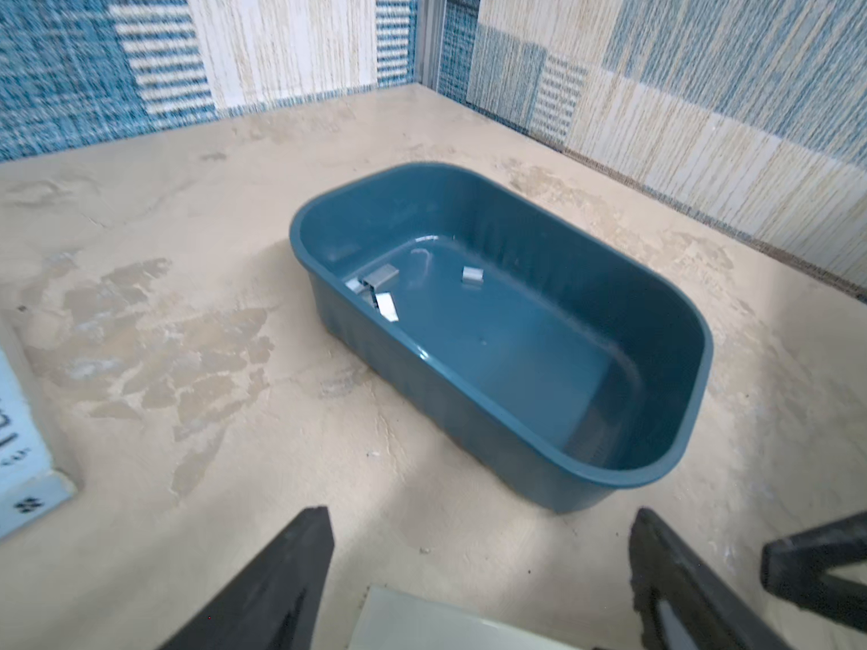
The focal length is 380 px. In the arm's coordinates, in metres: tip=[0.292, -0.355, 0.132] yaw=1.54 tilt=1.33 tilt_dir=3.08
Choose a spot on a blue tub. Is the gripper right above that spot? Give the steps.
Blue tub: pixel (553, 361)
Where the gripper would land: (443, 618)
Gap right in the picture ≈ 0.073 m
Gap up in the picture ≈ 0.149 m
Picture right, in the arm's axes = (cos(yaw), sin(yaw)) = (cos(1.54), sin(1.54)) = (0.031, 1.000)
Picture up, in the arm's axes = (-sin(yaw), cos(yaw)) = (-1.000, 0.031)
Move = gap right · picture right + gap up · picture up = 0.073 · (0.031, 1.000) + 0.149 · (-1.000, 0.031) = (-0.147, 0.078) m
New position = tip + move = (0.292, -0.355) + (-0.147, 0.078) = (0.145, -0.277) m
Distance to move = √((-0.147)² + 0.078²) = 0.166 m
Lined up (within 0.02 m)? 0.166 ≥ 0.02, so no
